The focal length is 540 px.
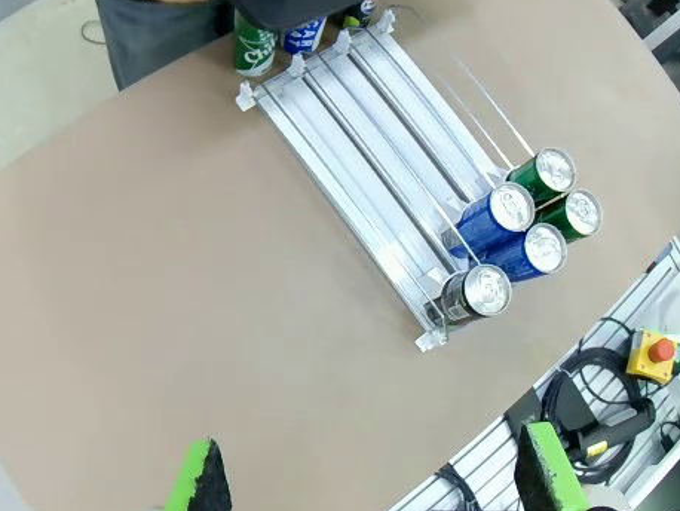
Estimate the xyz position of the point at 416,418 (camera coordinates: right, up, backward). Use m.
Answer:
(0.090, -0.189, -0.604)

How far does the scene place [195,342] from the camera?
1.867 ft

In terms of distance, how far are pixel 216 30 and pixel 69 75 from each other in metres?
1.04

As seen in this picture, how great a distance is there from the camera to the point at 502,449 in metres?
0.77

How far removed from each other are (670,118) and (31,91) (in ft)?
5.63

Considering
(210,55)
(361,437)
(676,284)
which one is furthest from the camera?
(676,284)

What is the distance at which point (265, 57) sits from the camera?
2.011 feet

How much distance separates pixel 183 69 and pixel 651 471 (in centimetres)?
97.2

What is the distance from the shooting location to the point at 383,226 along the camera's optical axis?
637 millimetres

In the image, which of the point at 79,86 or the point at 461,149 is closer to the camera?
the point at 461,149

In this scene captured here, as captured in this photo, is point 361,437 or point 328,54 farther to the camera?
point 328,54

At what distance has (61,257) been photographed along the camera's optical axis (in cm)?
55.5

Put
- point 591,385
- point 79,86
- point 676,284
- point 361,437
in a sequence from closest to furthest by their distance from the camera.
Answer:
point 361,437 → point 591,385 → point 676,284 → point 79,86

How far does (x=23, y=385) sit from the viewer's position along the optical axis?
517 millimetres

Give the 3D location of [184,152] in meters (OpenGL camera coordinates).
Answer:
(-0.182, 0.124, -0.611)

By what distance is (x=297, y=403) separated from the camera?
57.9 centimetres

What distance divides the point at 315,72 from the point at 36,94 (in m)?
1.26

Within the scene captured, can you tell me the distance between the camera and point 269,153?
0.63 metres

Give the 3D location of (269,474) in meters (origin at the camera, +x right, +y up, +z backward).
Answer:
(-0.078, -0.241, -0.556)

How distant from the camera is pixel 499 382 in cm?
63.4

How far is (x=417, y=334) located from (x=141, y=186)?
0.37 meters

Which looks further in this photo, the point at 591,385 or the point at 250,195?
the point at 591,385

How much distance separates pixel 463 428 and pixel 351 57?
0.49 metres
